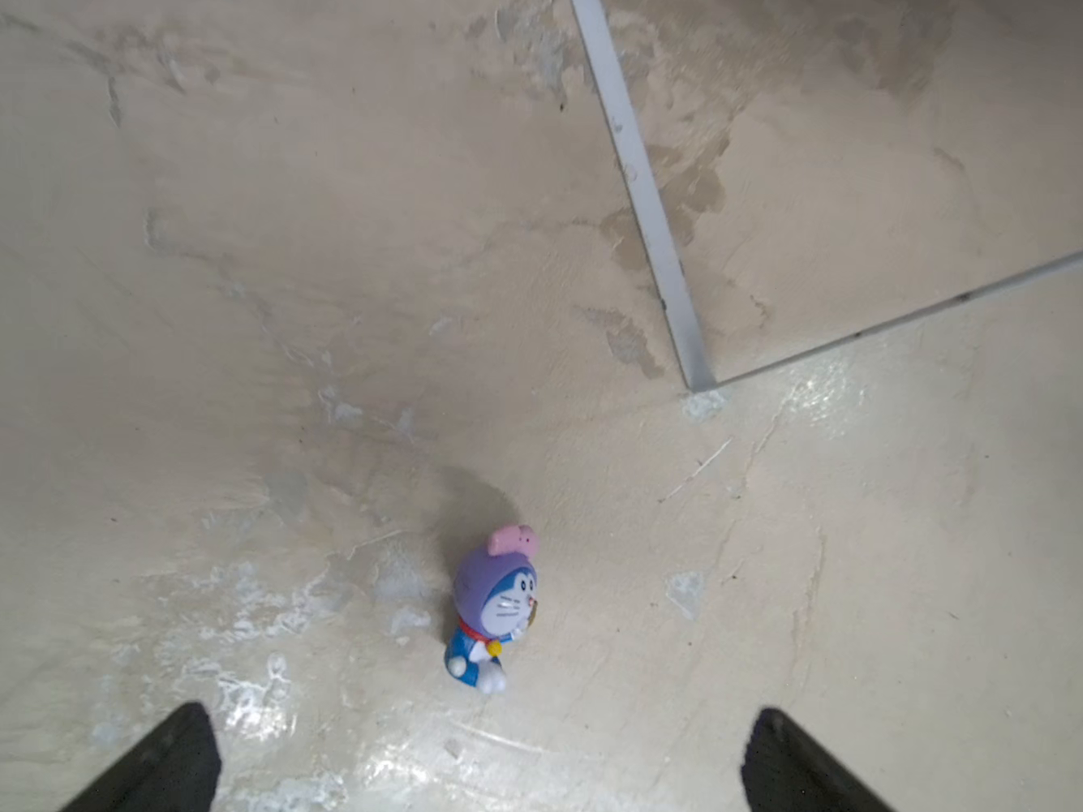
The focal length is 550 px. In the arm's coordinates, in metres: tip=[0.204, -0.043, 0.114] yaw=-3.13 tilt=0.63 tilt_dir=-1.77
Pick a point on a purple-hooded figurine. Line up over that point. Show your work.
Purple-hooded figurine: at (492, 610)
Going straight down, the gripper lands at: (438, 627)
Offset right in the picture ~ 0.015 m
Offset up in the picture ~ 0.010 m
Picture right, in the arm's axes = (cos(yaw), sin(yaw)) = (cos(-3.13), sin(-3.13)) = (-1.000, -0.012)
Picture up, in the arm's axes = (-sin(yaw), cos(yaw)) = (0.012, -1.000)
Move = offset right * picture right + offset up * picture up = 0.015 * (-1.000, -0.012) + 0.010 * (0.012, -1.000) = (-0.015, -0.010) m
Target = tip + move = (0.204, -0.043) + (-0.015, -0.010) = (0.189, -0.053) m
Distance to move = sqrt((-0.015)**2 + (-0.010)**2) = 0.018 m
Already lined up (within 0.02 m)? 0.018 < 0.02, so yes
